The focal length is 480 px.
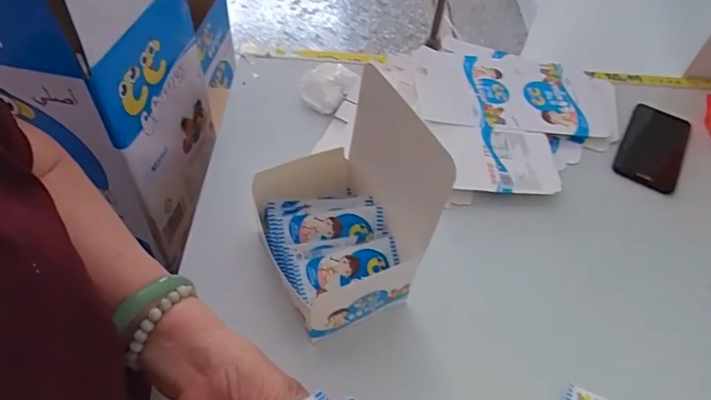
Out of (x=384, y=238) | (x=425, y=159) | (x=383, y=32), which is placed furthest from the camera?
(x=383, y=32)

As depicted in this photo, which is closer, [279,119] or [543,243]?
[543,243]

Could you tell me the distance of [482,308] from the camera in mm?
595

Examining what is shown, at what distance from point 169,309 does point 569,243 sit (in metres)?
0.433

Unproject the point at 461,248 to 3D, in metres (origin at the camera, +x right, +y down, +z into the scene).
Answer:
(0.128, 0.058, 0.586)

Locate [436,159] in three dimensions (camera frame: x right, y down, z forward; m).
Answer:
(0.061, -0.031, 0.366)

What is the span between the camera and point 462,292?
601 millimetres

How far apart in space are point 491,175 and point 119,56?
16.76 inches

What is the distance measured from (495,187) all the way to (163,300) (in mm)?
380

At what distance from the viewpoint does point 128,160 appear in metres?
0.555

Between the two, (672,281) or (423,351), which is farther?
(423,351)

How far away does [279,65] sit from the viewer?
0.710 metres

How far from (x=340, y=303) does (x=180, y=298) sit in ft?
0.427

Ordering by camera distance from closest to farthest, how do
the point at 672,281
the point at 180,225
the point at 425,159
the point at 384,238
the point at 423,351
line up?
the point at 425,159, the point at 384,238, the point at 672,281, the point at 423,351, the point at 180,225

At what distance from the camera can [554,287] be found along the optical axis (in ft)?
1.835

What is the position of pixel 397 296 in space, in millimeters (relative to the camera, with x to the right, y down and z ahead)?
(40, 92, 463)

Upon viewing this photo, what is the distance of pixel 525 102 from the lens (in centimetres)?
66.7

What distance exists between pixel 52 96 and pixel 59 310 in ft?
1.016

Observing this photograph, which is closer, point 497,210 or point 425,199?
point 425,199

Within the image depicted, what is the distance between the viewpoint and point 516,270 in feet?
1.878

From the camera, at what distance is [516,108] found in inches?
25.67

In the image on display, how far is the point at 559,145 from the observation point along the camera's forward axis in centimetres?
63.4

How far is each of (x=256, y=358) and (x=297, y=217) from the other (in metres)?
0.139
